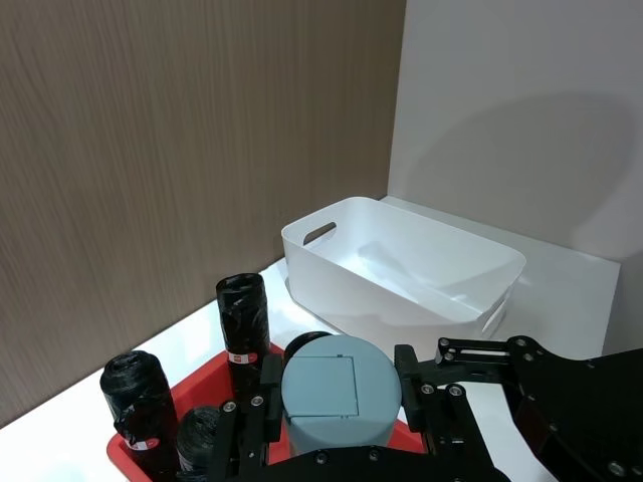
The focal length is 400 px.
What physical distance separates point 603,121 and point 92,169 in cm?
76.0

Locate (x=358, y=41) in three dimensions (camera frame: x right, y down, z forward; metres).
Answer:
(0.061, -0.343, 0.696)

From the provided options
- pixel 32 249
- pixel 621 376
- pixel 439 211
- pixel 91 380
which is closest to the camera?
pixel 621 376

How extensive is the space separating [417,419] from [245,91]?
1.600 feet

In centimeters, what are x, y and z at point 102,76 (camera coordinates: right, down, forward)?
(-22.0, -15.8, 39.2)

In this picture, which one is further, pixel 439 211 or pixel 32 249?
pixel 439 211

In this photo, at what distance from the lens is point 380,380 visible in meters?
0.165

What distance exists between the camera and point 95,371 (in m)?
0.488

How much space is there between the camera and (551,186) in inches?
29.08

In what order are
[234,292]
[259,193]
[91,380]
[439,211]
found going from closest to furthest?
1. [234,292]
2. [91,380]
3. [259,193]
4. [439,211]

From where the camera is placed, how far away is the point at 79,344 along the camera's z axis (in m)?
0.461

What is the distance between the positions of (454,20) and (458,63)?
0.252 ft

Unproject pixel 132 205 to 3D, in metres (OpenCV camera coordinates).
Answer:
(-0.223, -0.035, 0.459)

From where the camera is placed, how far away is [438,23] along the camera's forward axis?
75.6 centimetres

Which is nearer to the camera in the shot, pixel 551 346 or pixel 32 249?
pixel 32 249

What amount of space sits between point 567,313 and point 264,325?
47.7cm

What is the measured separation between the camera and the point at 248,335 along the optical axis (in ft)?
1.230

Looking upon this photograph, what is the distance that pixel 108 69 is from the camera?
0.393m

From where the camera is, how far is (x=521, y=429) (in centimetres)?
19.8

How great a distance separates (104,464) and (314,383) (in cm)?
35.1

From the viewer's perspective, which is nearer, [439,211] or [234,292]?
[234,292]

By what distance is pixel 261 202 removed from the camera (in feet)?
2.078

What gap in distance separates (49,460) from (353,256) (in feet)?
1.611
